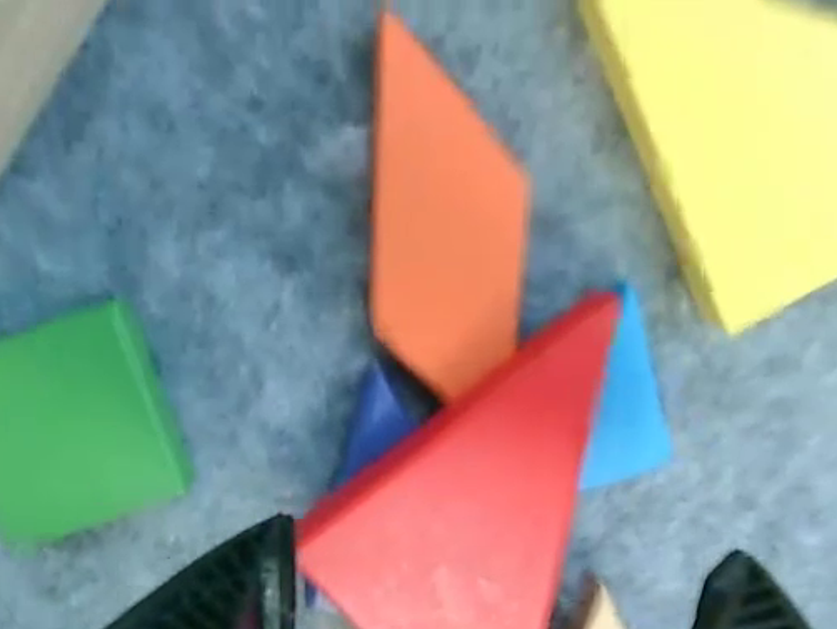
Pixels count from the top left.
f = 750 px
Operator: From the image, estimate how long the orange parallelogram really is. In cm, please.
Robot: Roughly 5cm.
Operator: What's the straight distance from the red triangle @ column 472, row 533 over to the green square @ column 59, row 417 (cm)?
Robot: Roughly 7cm.
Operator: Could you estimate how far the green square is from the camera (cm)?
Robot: Roughly 13cm.
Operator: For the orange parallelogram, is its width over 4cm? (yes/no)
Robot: No.
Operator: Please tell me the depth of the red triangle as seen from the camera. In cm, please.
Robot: Roughly 13cm.
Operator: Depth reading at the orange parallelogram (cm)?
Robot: Roughly 12cm.
